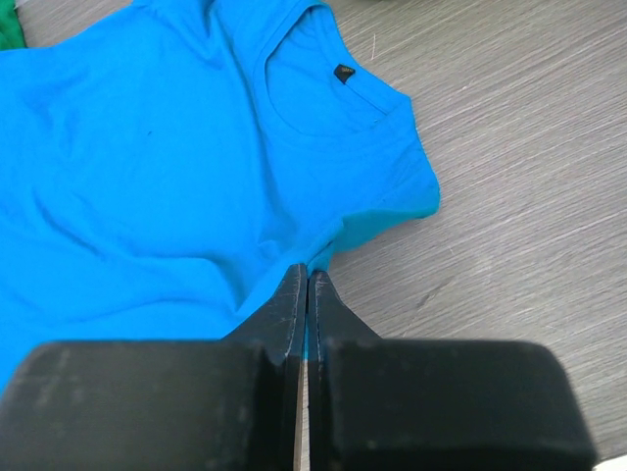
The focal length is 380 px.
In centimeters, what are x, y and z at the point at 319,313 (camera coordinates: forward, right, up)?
(9.8, 0.1, -2.0)

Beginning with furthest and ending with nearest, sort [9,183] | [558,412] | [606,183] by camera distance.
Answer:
[9,183] > [606,183] > [558,412]

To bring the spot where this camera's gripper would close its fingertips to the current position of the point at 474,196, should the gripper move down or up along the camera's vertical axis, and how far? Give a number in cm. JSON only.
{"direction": "up", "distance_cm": 5.0}

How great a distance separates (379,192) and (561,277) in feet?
0.52

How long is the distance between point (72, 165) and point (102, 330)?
0.632 feet

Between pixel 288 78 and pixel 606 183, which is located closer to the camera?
pixel 606 183

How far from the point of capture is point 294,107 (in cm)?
37.8

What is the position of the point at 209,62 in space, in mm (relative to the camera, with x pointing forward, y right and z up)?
(408, -113, 184)

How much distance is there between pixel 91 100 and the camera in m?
0.45

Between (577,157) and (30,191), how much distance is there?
559 millimetres

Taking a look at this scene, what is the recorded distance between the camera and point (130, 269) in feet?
1.29

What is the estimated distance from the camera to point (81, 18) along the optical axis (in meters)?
0.48

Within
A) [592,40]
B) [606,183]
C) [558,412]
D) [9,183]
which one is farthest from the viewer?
[9,183]

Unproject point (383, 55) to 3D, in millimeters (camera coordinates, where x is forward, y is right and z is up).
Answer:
(365, 66, 171)

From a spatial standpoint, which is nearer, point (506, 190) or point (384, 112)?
point (506, 190)

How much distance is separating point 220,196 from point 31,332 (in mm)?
255

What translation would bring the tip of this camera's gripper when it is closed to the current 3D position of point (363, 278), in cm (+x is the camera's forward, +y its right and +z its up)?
(18.2, 4.5, -1.9)

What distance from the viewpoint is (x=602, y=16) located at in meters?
0.32

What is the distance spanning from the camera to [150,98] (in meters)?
0.42

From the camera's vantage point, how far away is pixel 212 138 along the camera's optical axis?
39.5cm

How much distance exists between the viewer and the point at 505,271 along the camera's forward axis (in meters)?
0.30

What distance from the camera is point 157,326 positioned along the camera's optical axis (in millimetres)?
372

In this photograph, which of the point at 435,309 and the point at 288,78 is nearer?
the point at 435,309

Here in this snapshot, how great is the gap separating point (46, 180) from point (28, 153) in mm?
44

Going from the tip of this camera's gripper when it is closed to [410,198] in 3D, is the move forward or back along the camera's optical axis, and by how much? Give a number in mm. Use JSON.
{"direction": "forward", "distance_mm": 181}

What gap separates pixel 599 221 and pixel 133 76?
0.48 m

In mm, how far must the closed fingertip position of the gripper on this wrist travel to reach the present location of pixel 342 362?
114
